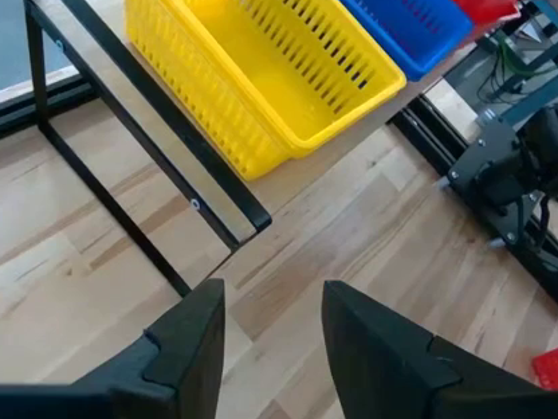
Q: i need the depth for the spot at (199,320)
A. 7.8 centimeters
B. 5.2 centimeters
A: A
Q: Length of the straight line joining the spot at (204,242) and the spot at (521,181)?
A. 41.3 centimeters
B. 26.6 centimeters
A: A
Q: At what distance from the camera does the spot at (408,379) appear?
A. 3.3 centimeters
B. 1.7 centimeters
C. 6.5 centimeters
D. 0.9 centimeters
A: C
Q: Can you measure the spot at (129,75) to the spot at (408,379)?
A. 21.0 centimeters
B. 38.6 centimeters
C. 70.9 centimeters
A: A
Q: How far back from the lens is the spot at (447,281)?
A. 102.4 centimeters
B. 53.5 centimeters
A: B
